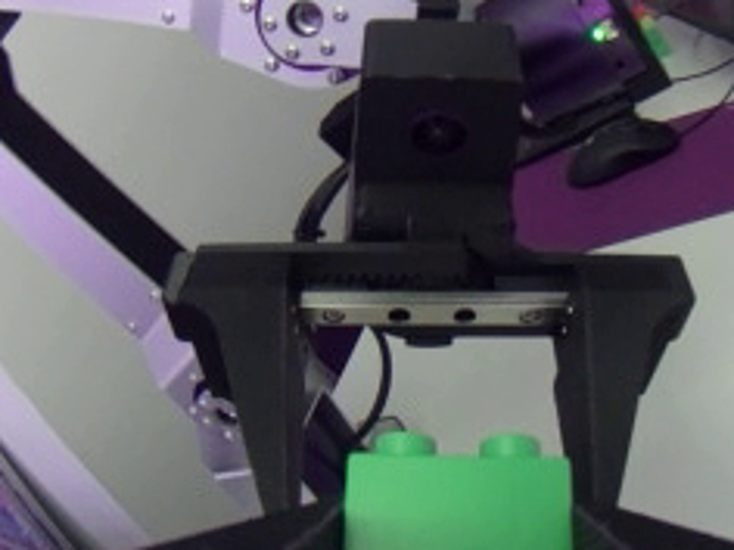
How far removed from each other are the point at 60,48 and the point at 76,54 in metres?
0.047

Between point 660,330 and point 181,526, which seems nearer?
point 660,330

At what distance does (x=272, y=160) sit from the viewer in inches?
79.77

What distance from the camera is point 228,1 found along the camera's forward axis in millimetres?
277

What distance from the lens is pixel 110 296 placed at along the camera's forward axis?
14.66 inches

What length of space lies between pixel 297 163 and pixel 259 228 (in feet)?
1.084

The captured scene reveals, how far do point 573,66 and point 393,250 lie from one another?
112 millimetres

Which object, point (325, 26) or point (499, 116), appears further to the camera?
point (325, 26)

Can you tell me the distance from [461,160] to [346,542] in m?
0.129

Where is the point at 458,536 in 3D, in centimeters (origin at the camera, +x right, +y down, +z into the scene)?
(1.2, 3.6, 9.2)

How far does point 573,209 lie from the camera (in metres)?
0.670

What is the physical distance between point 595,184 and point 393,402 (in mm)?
318

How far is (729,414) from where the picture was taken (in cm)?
35.6

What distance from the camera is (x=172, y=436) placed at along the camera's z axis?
1.429 m

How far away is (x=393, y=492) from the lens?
0.312 ft

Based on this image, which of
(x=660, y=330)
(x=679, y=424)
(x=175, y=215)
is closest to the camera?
(x=660, y=330)

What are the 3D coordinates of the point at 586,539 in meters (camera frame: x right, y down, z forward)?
(0.028, 0.034, 0.083)

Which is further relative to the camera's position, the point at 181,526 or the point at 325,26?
the point at 181,526

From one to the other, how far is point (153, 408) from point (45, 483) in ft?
0.944

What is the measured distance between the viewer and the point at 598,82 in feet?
0.835

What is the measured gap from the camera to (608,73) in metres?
0.251

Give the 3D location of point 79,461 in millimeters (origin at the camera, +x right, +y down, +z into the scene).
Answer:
(-551, 338, 1227)

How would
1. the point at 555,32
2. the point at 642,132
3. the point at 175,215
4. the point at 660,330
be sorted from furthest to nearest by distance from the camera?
1. the point at 175,215
2. the point at 642,132
3. the point at 555,32
4. the point at 660,330
